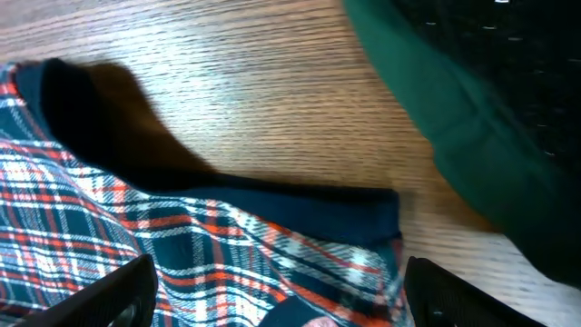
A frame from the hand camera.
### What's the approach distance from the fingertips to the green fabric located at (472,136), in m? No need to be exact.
About 0.03 meters along the axis.

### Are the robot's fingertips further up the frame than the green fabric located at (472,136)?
No.

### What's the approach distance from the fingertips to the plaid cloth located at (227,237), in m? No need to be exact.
About 0.05 meters along the axis.

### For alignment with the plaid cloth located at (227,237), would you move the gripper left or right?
Left!

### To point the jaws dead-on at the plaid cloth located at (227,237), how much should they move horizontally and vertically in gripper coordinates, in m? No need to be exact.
Move the gripper 0.03 meters left and 0.03 meters down.

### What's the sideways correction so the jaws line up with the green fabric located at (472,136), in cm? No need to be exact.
Looks like 7 centimeters right.

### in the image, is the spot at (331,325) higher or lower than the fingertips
In the image, the spot at (331,325) appears lower than the fingertips.

